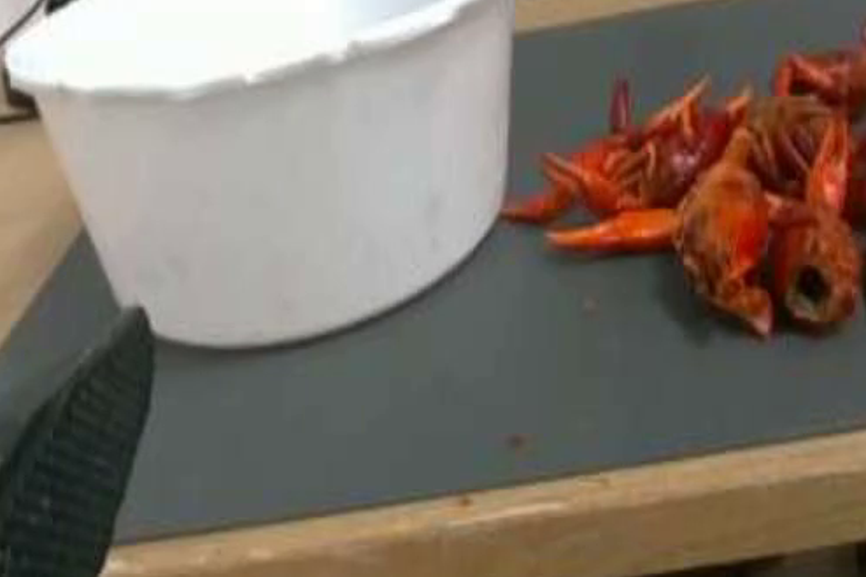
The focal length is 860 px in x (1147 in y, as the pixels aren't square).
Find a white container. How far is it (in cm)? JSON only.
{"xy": [276, 106], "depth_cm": 30.8}
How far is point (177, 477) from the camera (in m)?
0.29
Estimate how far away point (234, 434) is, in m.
0.30
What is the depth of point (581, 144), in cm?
43.8
